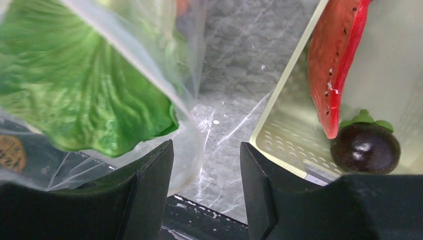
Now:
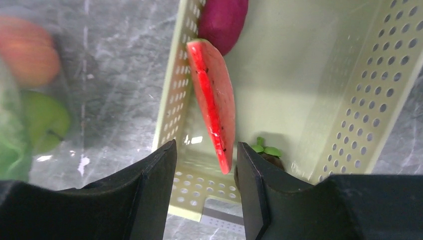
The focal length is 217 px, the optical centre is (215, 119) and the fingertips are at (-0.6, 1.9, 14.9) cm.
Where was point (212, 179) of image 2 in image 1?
[300, 146]
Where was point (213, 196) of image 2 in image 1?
[309, 161]
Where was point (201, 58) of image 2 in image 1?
out of view
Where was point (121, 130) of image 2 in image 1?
[210, 78]
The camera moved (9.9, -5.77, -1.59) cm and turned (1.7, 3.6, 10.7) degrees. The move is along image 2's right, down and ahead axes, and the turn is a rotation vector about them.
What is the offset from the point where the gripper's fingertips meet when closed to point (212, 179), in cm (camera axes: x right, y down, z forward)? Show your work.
Match in image 1: (300, 146)
Lens distortion: small
With the camera's turn undone = (300, 146) rotated by (-1.7, -3.6, -10.7) degrees = (289, 137)
Shift in x = 289 - 212 = 77 px
Pixels from centre = 289 - 215 = 74 px
Depth = (focal length * move right - pixels from centre * move ahead) / shift = (217 * 9.9 - 74 * (-1.59)) / 77 = (2148.3 - (-117.66)) / 77 = 2265.96 / 77 = 29.4 cm
Right of the camera = (x - centre x) * depth / focal length = (212 - 215) * 29.4 / 217 = -0.4 cm
Down from the camera = (y - centre y) * depth / focal length = (179 - 119) * 29.4 / 217 = 8.1 cm
Offset = (right, down, depth) - fingertips = (-0.4, 8.1, 29.4) - (-0.6, 1.9, 14.9) = (0.2, 6.2, 14.5) cm
Would closing now pinch that exact spot? no
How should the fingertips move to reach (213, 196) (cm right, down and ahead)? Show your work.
Match in image 1: (309, 161)
Lens distortion: small
With the camera's turn undone = (309, 161) rotated by (-1.7, -3.6, -10.7) degrees = (300, 150)
Shift in x = 300 - 213 = 87 px
Pixels from centre = 300 - 215 = 85 px
Depth = (focal length * move right - pixels from centre * move ahead) / shift = (217 * 9.9 - 85 * (-1.59)) / 87 = (2148.3 - (-135.15)) / 87 = 2283.45 / 87 = 26.2 cm
Right of the camera = (x - centre x) * depth / focal length = (213 - 215) * 26.2 / 217 = -0.2 cm
Down from the camera = (y - centre y) * depth / focal length = (196 - 119) * 26.2 / 217 = 9.3 cm
Offset = (right, down, depth) - fingertips = (-0.2, 9.3, 26.2) - (-0.6, 1.9, 14.9) = (0.4, 7.4, 11.3) cm
Would closing now pinch that exact spot? no
